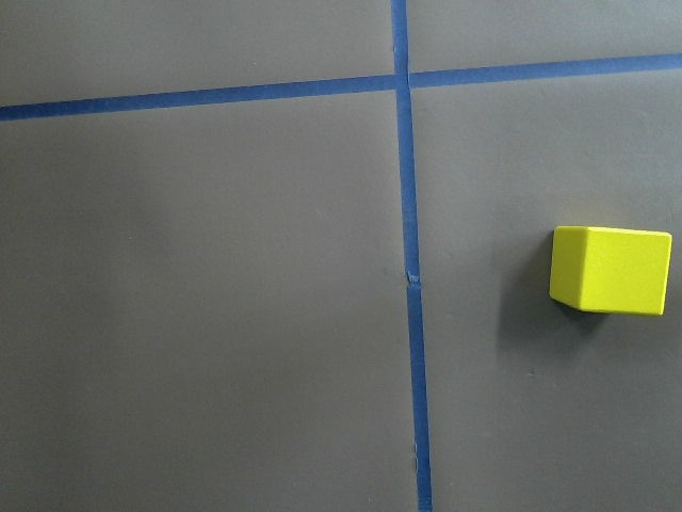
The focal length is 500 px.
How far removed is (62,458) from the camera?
361 mm

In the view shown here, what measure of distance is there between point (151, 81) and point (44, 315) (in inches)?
7.19

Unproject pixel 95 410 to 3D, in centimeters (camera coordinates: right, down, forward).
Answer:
(-17.8, 10.9, 35.8)

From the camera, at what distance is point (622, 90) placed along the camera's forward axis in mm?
326

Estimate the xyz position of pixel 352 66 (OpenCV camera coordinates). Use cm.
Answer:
(0.7, -12.9, 33.3)

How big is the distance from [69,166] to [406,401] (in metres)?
0.287

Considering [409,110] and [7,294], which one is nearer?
[409,110]

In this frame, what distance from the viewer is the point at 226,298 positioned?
13.69 inches

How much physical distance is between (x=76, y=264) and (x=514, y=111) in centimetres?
32.0

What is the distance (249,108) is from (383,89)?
0.091m

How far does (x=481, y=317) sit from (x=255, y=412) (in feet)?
0.564

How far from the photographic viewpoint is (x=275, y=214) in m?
0.342

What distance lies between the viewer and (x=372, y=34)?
0.331m

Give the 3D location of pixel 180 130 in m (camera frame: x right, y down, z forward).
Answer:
(-0.111, -0.088, 0.342)

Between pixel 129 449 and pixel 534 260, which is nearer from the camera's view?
pixel 534 260

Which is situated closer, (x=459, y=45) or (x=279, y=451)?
(x=459, y=45)

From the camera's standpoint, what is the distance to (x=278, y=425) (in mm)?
352

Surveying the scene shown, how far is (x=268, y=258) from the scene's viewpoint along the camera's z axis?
1.130 ft

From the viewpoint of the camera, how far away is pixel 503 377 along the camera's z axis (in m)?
0.342

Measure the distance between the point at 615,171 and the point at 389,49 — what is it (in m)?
0.171

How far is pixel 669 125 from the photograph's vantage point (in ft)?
1.069
